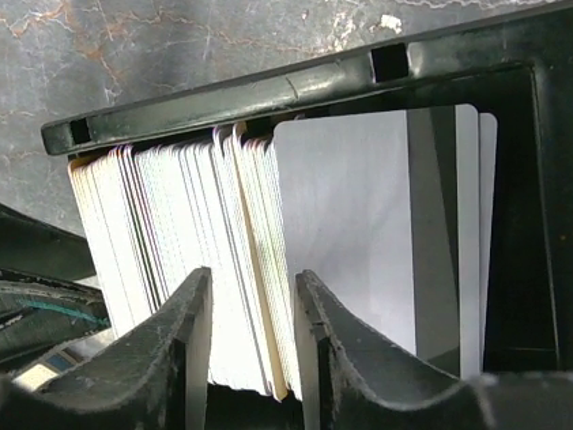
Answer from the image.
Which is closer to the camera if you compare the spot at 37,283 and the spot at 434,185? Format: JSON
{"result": "spot at 434,185"}
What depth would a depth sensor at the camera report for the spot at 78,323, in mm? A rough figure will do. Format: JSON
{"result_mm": 206}
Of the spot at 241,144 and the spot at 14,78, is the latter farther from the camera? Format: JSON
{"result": true}
